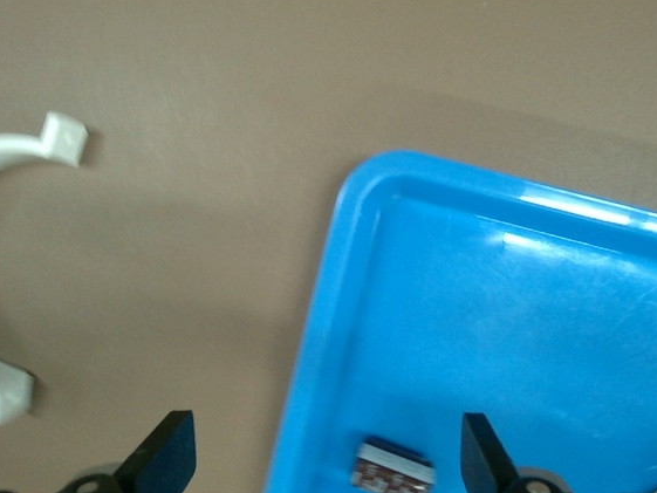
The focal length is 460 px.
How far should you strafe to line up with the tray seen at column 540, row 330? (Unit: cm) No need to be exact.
12 cm to the right, roughly.
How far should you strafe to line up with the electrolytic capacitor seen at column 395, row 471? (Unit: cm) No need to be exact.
3 cm to the right, roughly.
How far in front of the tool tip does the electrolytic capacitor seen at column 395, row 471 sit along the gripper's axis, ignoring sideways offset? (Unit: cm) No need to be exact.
Approx. 10 cm.
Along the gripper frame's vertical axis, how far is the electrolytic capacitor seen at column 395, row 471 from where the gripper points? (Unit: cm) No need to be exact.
The gripper should go 7 cm down.
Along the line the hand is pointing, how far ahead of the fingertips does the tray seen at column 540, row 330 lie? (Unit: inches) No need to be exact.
The tray seen at column 540, row 330: 5 in.
